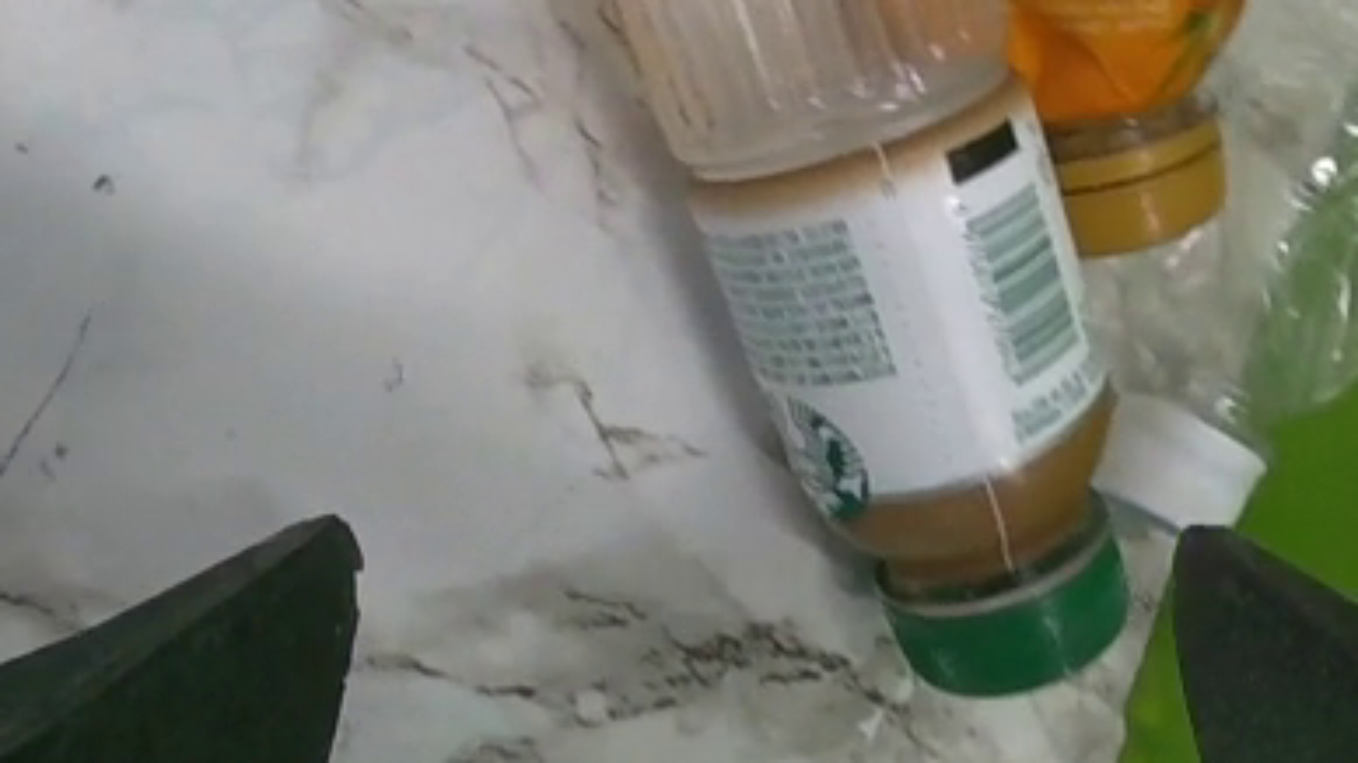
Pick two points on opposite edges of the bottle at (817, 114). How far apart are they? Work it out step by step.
Actual size ≈ 4.7 cm
Edges: (678, 155), (1004, 60)
Size in pixels = √((1004 − 678)² + (155 − 60)²) = 340 px
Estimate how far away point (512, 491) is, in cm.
20.2
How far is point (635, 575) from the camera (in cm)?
21.7
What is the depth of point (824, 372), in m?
0.194
